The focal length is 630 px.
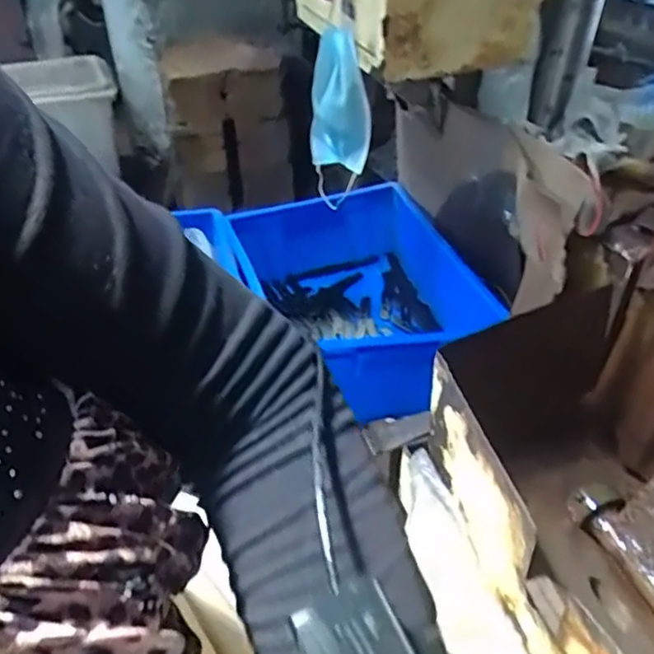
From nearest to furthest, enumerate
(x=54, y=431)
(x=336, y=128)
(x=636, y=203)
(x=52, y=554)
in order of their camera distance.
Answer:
(x=52, y=554), (x=54, y=431), (x=636, y=203), (x=336, y=128)

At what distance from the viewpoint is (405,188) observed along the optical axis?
100.0 centimetres

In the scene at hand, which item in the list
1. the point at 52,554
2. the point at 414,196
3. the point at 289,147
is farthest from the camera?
the point at 289,147

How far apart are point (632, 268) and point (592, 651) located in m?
0.413

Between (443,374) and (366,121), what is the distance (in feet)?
1.140

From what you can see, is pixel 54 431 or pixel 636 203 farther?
pixel 636 203

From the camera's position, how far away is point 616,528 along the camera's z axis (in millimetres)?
615

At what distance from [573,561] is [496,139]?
489 mm

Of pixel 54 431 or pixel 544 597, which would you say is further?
pixel 544 597

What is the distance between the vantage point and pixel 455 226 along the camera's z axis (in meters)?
0.922

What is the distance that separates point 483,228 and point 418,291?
17.7cm

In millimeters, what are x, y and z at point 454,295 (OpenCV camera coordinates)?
(183, -46, 910)

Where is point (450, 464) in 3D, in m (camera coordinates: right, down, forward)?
(0.121, 0.136, 0.624)

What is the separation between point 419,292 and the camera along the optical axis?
3.305 feet

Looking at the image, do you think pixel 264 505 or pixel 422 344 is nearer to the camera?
pixel 264 505

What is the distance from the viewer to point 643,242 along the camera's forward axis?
0.685 meters

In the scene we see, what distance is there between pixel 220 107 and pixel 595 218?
1855 millimetres

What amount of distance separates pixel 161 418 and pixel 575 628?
0.323 metres

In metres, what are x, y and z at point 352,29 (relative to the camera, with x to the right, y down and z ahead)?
(0.028, -0.337, 0.717)

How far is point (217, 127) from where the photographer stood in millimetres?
2301

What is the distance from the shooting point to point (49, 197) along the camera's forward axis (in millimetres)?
212

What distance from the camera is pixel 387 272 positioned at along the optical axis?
1.072 metres

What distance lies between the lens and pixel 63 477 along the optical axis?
0.682ft
